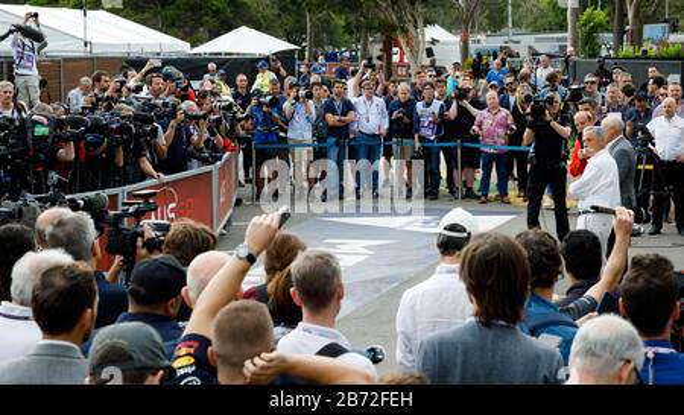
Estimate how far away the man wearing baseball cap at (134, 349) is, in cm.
500.4
